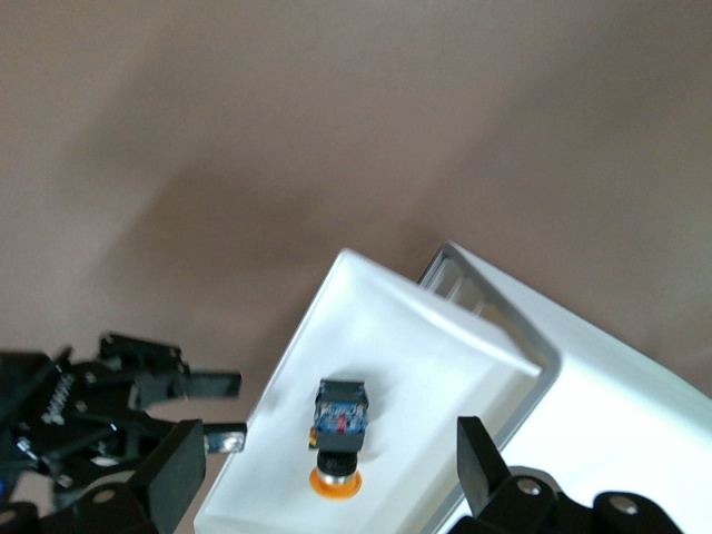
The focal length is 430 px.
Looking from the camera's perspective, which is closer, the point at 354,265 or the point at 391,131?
the point at 354,265

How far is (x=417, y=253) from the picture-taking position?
505mm

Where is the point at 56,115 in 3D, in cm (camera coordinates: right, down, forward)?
(-31.4, -15.9, 44.2)

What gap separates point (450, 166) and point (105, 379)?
0.379m

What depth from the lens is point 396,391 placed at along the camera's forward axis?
318mm

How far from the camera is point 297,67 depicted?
437 millimetres

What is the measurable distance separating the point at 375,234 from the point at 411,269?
61 mm

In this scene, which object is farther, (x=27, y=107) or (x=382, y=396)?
(x=27, y=107)

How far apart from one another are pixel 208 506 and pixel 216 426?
0.112 meters

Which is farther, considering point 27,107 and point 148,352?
point 27,107

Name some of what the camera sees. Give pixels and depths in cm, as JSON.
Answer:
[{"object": "button", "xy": [337, 436], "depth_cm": 29.4}]

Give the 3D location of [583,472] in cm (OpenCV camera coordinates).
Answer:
(13.5, 12.2, 25.6)

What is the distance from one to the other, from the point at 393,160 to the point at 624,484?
350 millimetres

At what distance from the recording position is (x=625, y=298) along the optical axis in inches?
21.13

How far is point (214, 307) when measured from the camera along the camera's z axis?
518 millimetres

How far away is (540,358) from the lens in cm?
25.5

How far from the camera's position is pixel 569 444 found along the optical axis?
24.8cm

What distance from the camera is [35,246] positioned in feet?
1.592
